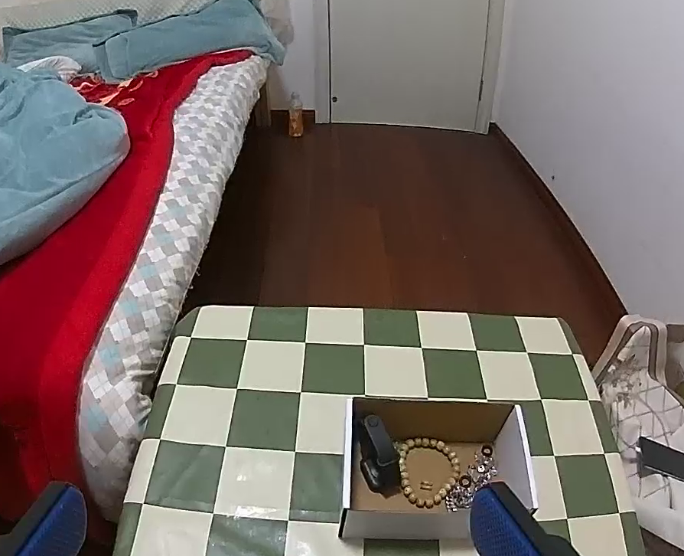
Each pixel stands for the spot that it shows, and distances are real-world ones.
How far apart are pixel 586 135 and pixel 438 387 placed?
1350 millimetres

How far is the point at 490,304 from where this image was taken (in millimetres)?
1334

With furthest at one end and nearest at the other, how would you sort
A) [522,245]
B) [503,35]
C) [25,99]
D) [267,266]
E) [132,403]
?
1. [503,35]
2. [522,245]
3. [267,266]
4. [25,99]
5. [132,403]

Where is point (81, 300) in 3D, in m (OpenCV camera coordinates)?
(-0.345, 0.022, 0.558)

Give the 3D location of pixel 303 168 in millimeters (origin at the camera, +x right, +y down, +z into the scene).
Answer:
(-153, -461, 1940)

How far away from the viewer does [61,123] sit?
76.7 centimetres

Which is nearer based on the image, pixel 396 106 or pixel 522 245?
pixel 522 245

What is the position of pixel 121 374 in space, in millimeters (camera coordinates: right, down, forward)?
(-269, 113, 520)

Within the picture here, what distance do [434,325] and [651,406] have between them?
619 mm

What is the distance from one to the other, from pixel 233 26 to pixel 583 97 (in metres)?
1.370

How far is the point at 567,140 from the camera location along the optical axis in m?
1.595

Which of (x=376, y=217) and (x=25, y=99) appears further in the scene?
(x=376, y=217)

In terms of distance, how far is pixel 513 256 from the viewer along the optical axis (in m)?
1.533

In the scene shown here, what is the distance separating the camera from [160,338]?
61.1 centimetres

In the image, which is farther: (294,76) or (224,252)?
(294,76)

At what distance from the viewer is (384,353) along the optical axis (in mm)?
579

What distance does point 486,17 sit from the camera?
1985 mm

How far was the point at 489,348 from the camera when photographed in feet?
1.953

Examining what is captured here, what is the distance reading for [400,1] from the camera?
195.4cm

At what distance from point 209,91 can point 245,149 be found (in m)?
0.761

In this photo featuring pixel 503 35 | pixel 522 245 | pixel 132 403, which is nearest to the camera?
pixel 132 403

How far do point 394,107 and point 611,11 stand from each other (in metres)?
1.317

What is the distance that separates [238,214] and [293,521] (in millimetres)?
1353
